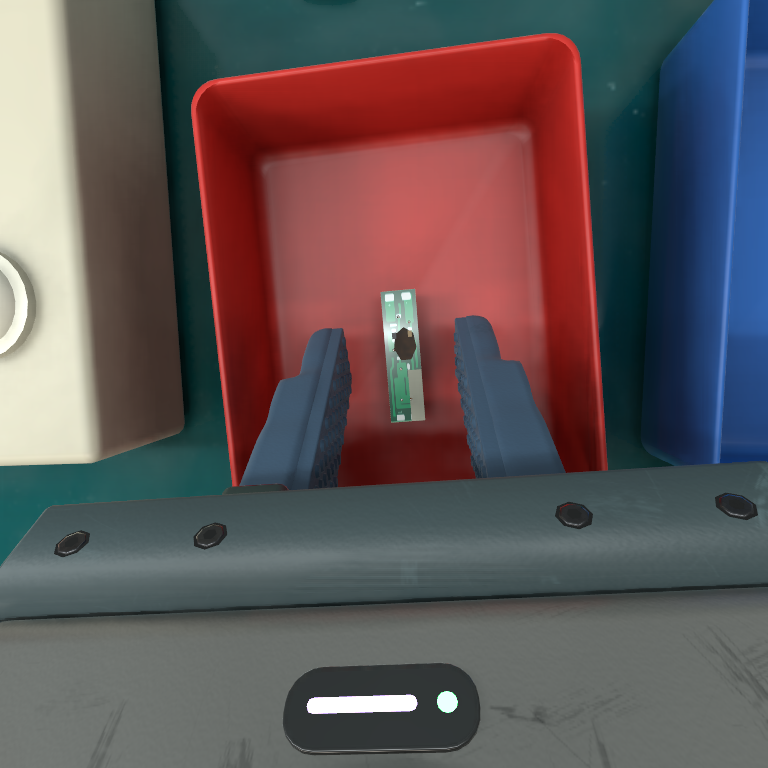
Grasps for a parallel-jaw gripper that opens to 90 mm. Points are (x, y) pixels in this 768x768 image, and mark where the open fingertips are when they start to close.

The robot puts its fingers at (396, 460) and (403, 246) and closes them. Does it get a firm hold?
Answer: Yes

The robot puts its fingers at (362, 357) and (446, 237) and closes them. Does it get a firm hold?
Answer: No

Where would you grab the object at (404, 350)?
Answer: [[358, 356], [452, 353]]

